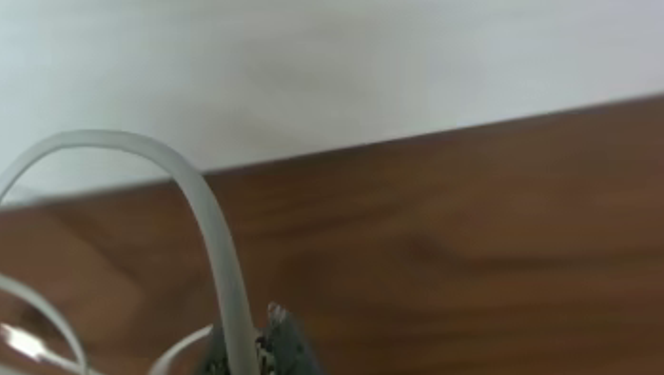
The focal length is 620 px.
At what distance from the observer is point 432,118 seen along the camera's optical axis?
1.316ft

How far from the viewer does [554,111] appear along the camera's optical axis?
0.435 metres

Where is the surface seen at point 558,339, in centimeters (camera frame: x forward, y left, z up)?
(37.0, -12.3, -8.4)

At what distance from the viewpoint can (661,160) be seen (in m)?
0.439

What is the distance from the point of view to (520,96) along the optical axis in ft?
1.320

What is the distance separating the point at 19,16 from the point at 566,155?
344 mm

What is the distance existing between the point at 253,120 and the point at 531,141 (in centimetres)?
19.3

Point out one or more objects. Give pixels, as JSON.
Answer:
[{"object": "white cable", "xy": [101, 145]}]

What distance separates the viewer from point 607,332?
377 mm

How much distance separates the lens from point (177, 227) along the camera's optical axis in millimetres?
361

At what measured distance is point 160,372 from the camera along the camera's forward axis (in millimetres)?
323

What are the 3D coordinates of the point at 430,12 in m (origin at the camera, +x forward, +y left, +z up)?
(0.303, -0.047, 0.085)

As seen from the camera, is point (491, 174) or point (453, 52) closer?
point (453, 52)

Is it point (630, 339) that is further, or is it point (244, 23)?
point (630, 339)

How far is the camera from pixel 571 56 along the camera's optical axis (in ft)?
1.234

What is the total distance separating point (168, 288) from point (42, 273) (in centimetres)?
7.3

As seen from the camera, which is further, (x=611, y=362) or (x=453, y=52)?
(x=611, y=362)

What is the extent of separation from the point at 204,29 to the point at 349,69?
0.088 m
